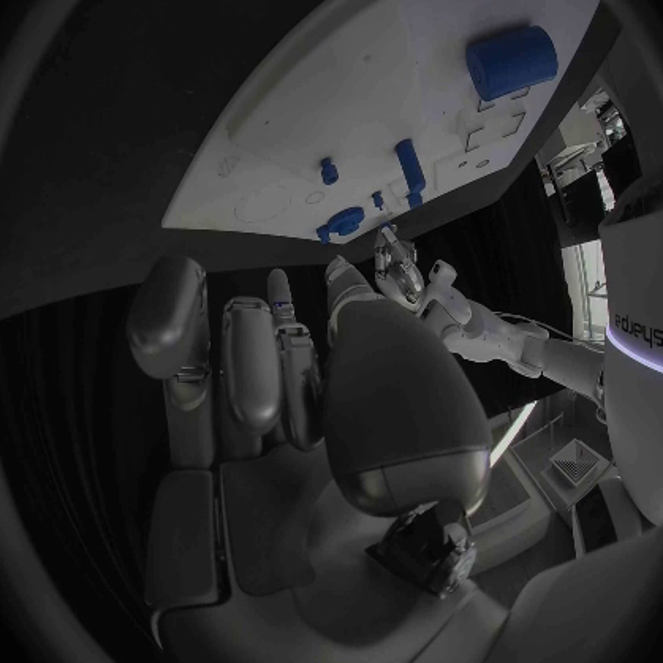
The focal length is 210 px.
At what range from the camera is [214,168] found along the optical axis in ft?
0.402

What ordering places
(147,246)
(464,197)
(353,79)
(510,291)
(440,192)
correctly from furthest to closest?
(510,291) > (464,197) > (440,192) > (147,246) > (353,79)

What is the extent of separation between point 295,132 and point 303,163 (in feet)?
0.109

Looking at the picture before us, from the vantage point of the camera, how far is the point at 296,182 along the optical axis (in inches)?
7.37

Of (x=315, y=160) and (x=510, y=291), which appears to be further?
(x=510, y=291)

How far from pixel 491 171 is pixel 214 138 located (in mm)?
423

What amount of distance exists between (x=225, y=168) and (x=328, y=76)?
9.4 centimetres

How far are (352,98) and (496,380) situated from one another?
5.000ft

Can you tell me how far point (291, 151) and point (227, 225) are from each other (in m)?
0.122

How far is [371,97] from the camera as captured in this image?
0.097 meters

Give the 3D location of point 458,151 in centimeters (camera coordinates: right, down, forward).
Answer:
(16.4, -18.2, 20.4)

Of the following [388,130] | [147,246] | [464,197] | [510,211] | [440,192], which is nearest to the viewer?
[388,130]

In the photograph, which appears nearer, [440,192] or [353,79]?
[353,79]

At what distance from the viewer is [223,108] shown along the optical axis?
0.089m

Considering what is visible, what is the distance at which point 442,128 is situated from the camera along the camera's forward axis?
159mm

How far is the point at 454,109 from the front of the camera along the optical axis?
0.133 m

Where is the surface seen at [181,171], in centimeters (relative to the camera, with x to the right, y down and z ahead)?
(-11.1, -9.3, 11.5)

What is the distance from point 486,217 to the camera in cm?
124.9

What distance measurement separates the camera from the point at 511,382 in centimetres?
107.9

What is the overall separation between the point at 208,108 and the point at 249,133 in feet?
0.100

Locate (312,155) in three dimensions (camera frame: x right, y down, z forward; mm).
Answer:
(-14, -105, 136)

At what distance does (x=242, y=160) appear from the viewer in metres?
0.129

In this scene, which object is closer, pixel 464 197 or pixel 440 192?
pixel 440 192
